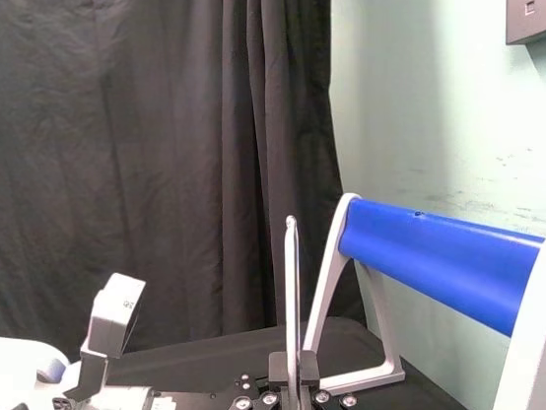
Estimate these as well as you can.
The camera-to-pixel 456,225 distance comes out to 316 mm.
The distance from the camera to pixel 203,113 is 1107 mm.
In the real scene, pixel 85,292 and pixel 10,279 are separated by 249 mm, point to point.
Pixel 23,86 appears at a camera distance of 1163 mm.
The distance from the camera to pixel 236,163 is 1018 mm.
